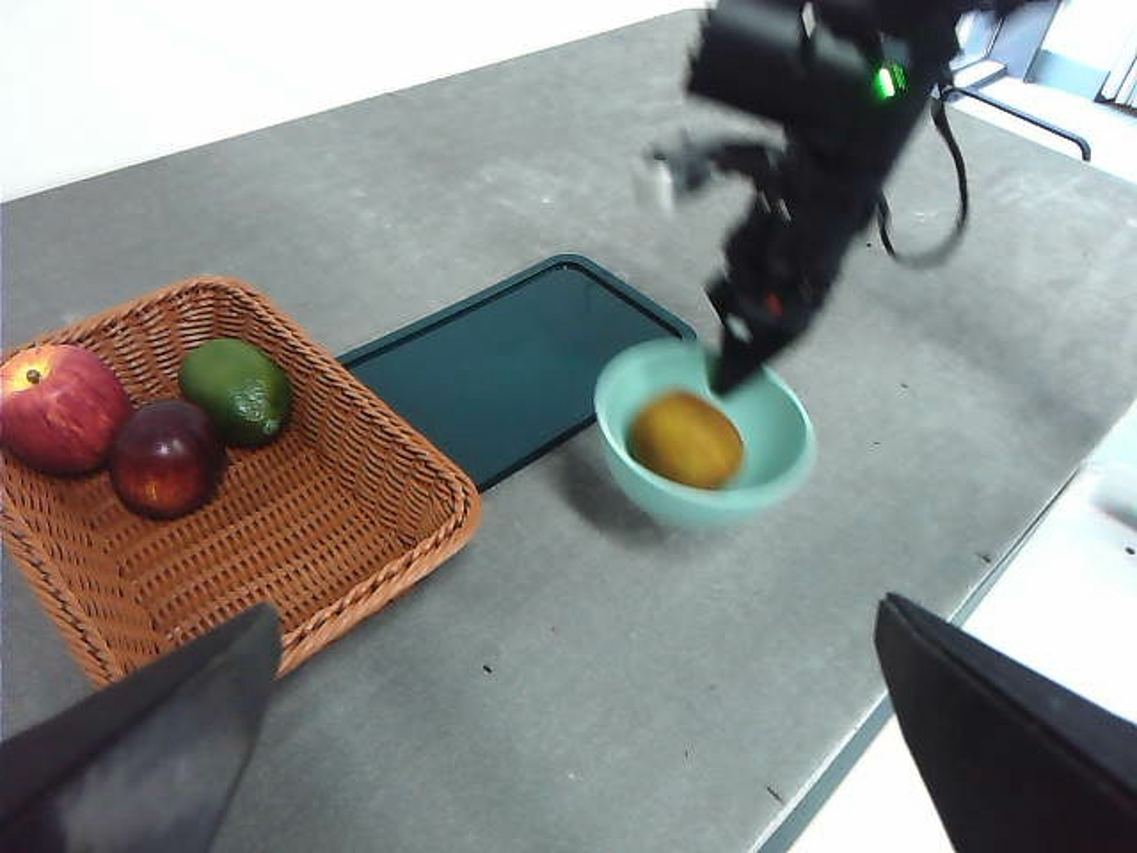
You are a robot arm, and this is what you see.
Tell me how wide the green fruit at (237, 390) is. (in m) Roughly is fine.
0.05 m.
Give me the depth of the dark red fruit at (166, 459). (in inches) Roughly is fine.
17 in.
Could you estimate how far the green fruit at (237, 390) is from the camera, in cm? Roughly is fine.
49 cm.
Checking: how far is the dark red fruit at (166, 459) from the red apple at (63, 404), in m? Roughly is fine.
0.07 m.
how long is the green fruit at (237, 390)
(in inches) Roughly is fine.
3 in.
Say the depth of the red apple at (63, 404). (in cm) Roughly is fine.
45 cm.
